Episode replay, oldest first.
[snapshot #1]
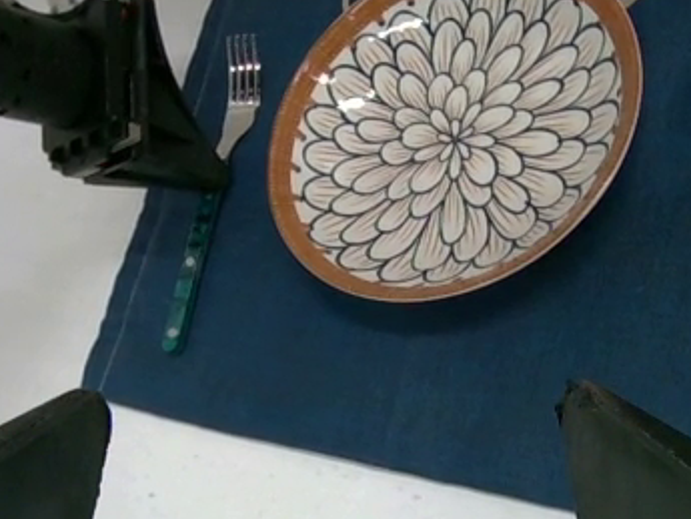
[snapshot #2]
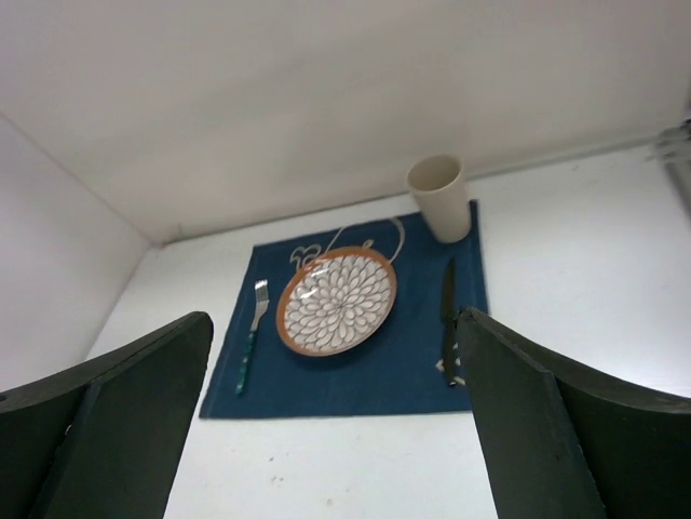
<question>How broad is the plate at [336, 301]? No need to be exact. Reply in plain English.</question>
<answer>Width-wise, the plate at [336, 301] comes in at 206 mm.</answer>
